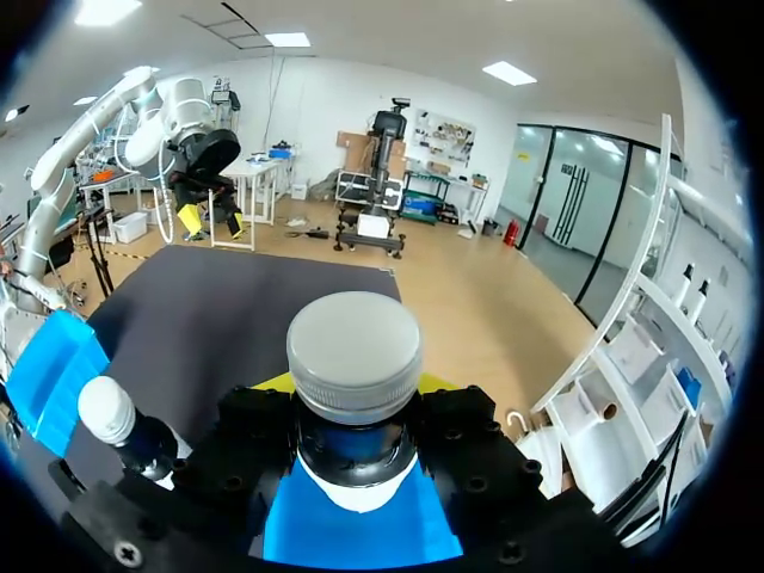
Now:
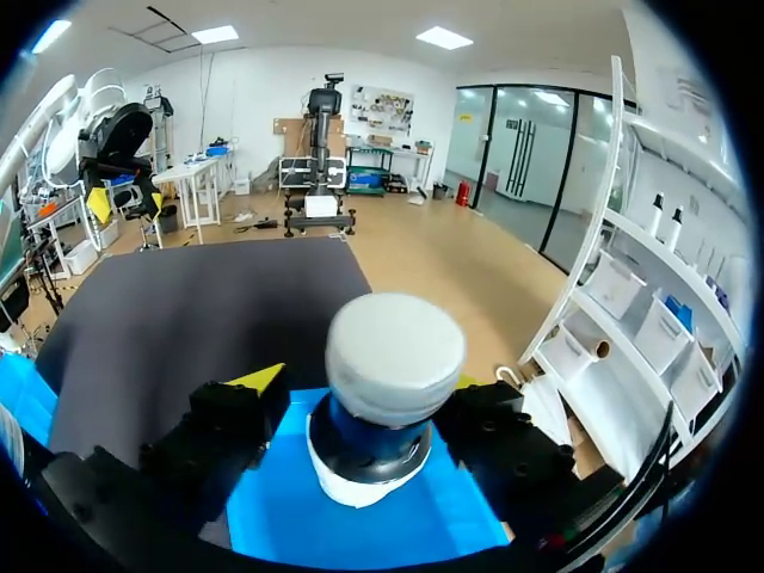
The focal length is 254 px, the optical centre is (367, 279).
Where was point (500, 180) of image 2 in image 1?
[549, 225]
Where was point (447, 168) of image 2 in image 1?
[499, 205]
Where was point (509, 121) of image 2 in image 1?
[564, 165]
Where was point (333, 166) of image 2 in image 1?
[390, 187]
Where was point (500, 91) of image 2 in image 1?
[559, 133]
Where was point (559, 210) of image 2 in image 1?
[601, 262]
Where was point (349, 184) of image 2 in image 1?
[403, 207]
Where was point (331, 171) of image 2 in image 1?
[387, 192]
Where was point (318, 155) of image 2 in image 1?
[377, 176]
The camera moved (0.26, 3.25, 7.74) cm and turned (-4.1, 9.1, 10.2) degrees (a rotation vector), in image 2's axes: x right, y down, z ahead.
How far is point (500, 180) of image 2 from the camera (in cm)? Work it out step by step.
Match in image 1: (549, 225)
Lens distortion: too large to triangulate
Depth ≈ 325.0 cm
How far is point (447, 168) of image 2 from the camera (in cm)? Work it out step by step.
Match in image 1: (499, 205)
Lens distortion: too large to triangulate
Depth ≈ 440.0 cm
